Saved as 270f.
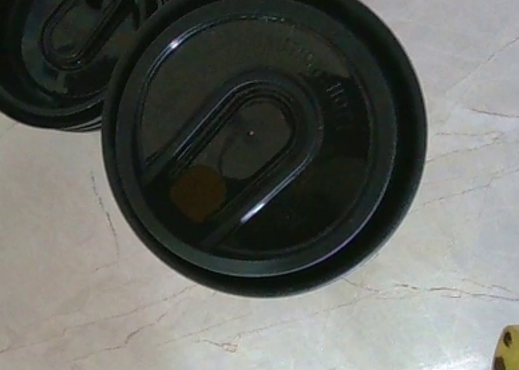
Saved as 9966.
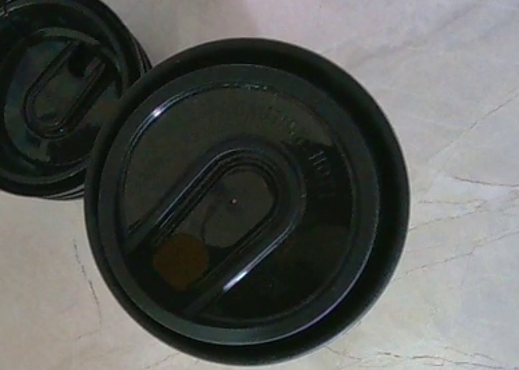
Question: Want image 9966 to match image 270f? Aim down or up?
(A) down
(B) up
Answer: A

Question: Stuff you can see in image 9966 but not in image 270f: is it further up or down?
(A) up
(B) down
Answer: A

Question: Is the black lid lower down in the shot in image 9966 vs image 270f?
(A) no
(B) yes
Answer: B

